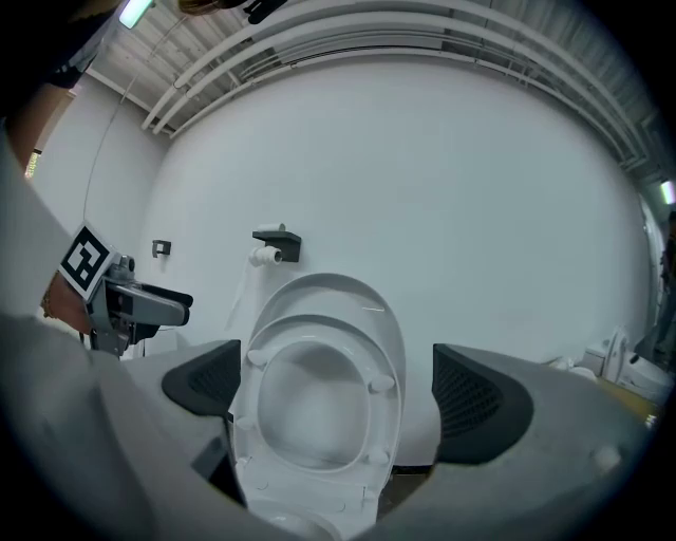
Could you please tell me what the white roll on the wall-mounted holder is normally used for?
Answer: Wiping after using the toilet
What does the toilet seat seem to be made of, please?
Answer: It seems to be made of smooth white plastic.
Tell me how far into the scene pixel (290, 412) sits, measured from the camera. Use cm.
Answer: Estimated at 29.7 centimeters.
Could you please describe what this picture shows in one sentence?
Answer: A wide-angle view from a gripper shows a white toilet with its lid up against a plain white wall, with a roll of paper on a holder nearby and pipes along the ceiling.
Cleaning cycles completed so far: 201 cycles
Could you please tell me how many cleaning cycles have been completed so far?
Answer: 201 cycles
